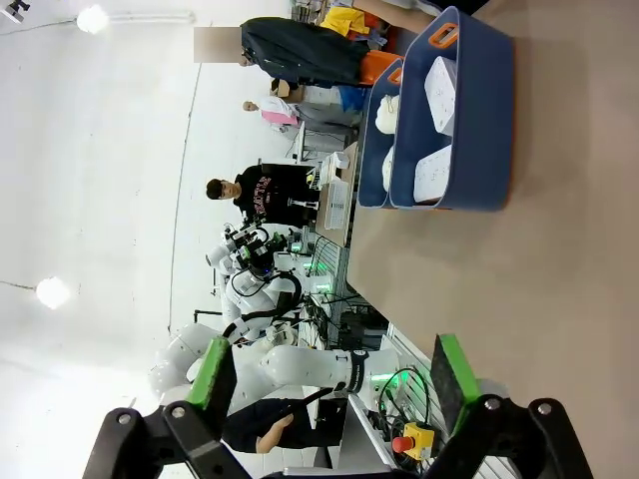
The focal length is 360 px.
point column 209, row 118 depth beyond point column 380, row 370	4.08 m.
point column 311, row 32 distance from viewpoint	1.86 m.
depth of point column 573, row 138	0.30 m.
